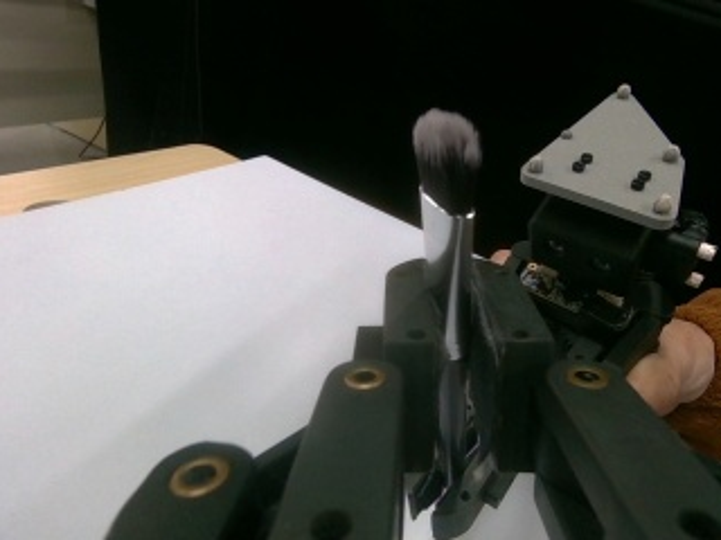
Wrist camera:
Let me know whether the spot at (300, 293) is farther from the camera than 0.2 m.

yes

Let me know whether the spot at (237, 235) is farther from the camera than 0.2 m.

yes

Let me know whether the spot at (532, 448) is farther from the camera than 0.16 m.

no

